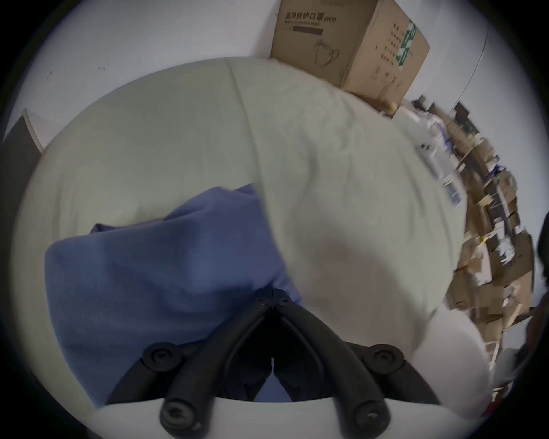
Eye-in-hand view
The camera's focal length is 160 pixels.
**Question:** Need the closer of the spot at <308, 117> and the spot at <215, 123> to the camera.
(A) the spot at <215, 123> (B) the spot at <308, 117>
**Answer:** (A)

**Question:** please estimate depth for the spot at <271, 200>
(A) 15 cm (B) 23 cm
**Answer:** (A)

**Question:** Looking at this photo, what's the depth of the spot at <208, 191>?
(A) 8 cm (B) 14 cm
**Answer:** (B)

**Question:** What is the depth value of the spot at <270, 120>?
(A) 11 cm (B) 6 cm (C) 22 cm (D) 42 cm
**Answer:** (C)

